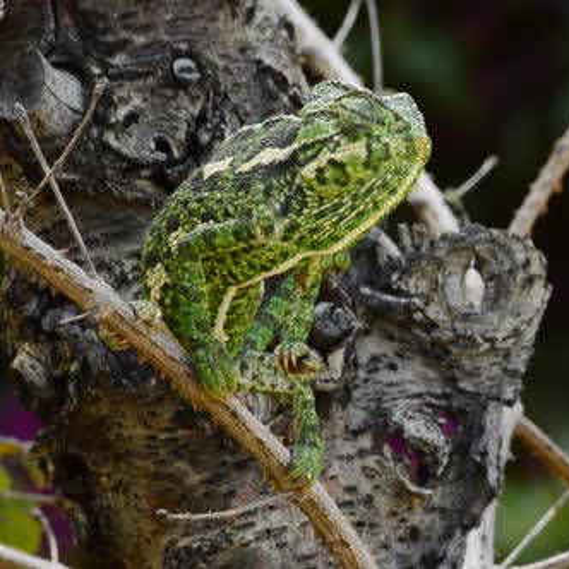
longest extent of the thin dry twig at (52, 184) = 7 cm
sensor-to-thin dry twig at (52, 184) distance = 95 cm
